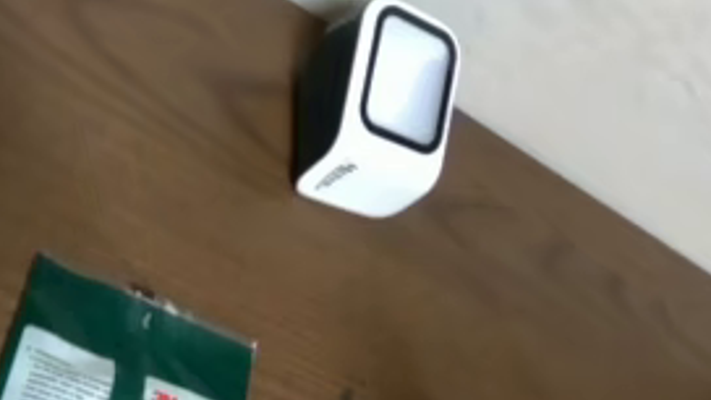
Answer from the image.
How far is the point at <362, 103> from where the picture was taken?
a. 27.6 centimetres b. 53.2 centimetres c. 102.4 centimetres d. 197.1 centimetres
b. 53.2 centimetres
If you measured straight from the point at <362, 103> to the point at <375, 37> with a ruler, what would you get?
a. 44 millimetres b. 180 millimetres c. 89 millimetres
a. 44 millimetres
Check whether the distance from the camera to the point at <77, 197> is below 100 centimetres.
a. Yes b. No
a. Yes
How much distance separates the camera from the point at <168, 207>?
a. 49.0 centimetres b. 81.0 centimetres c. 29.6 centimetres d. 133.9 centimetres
a. 49.0 centimetres
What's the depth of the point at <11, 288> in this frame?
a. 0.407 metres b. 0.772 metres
a. 0.407 metres
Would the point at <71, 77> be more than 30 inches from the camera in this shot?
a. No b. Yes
a. No
